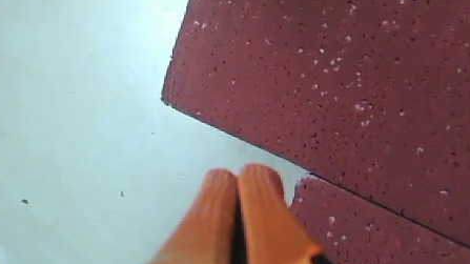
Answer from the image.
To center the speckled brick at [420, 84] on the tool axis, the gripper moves 9 centimeters right and 2 centimeters down.
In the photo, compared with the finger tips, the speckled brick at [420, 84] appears higher.
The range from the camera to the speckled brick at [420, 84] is 25 centimeters.
